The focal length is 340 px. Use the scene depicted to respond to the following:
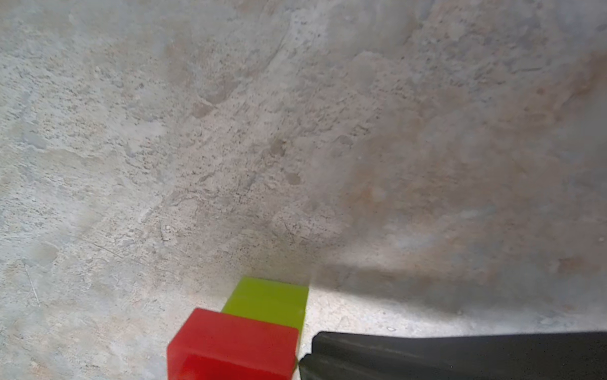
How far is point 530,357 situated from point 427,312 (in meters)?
0.058

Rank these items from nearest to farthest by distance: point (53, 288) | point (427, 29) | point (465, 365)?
point (465, 365), point (427, 29), point (53, 288)

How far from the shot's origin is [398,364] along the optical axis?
0.099m

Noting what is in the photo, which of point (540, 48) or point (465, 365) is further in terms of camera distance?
point (540, 48)

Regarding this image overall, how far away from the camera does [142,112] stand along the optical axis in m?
0.130

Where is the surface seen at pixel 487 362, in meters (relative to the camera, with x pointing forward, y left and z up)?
(0.091, -0.045, -0.041)

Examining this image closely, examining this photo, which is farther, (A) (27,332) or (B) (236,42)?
(A) (27,332)

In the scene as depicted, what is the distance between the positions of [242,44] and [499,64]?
0.083m

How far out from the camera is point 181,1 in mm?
123

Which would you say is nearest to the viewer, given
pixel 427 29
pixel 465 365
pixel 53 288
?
pixel 465 365

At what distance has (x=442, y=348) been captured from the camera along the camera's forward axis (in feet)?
0.322

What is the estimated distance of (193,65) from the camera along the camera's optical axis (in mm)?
127

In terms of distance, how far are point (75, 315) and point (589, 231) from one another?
0.219 meters

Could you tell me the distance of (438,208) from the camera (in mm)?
136

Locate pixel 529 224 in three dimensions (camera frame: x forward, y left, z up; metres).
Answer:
(0.137, -0.077, -0.013)

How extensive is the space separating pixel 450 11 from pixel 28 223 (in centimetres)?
18.7

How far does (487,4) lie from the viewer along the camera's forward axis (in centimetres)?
12.3

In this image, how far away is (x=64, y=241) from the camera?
141 mm

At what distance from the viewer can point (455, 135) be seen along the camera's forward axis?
131 millimetres

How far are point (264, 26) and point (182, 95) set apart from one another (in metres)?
0.037

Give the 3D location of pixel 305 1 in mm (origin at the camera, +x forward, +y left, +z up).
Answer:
(124, 1, 57)

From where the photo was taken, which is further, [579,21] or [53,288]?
[53,288]

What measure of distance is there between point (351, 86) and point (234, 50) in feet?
0.142
